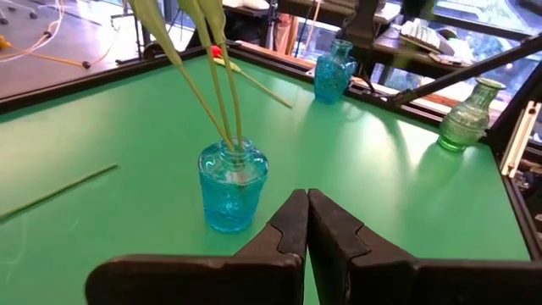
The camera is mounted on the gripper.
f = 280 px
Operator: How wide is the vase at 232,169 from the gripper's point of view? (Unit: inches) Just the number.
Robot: 2.5
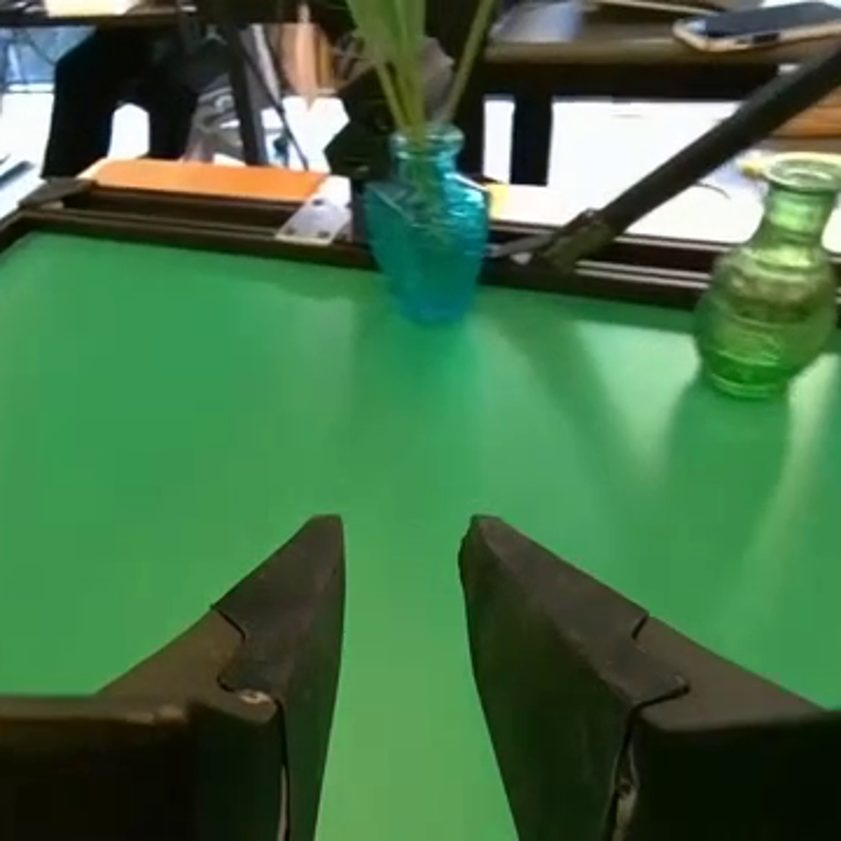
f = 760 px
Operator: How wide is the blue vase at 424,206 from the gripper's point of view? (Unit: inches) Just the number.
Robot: 3.3
